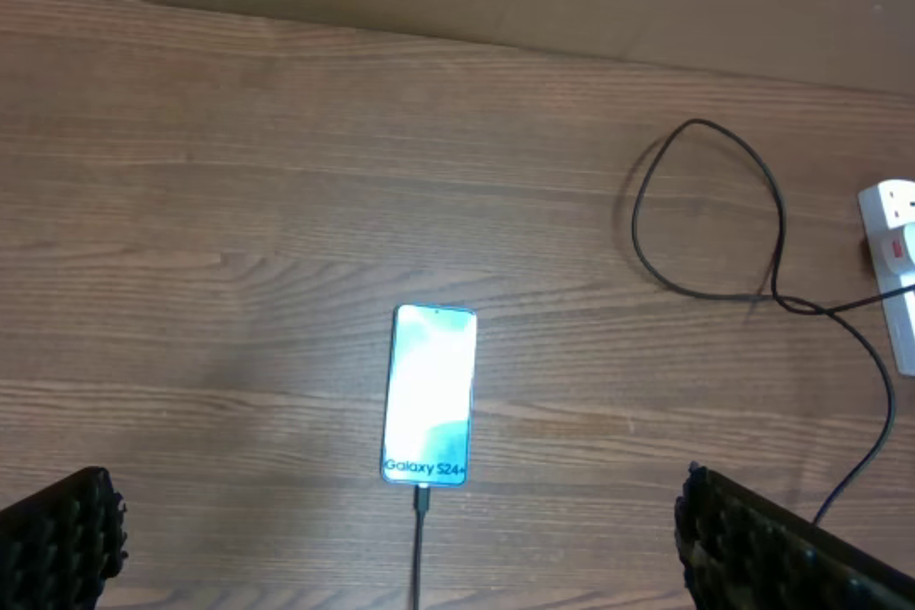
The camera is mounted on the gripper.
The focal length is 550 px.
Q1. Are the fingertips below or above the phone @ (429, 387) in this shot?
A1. below

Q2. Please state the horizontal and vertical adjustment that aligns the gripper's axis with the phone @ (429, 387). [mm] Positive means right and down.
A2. 40, 211

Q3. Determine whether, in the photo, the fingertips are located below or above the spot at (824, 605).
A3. above

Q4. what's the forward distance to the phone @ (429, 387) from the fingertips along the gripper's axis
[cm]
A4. 34.2

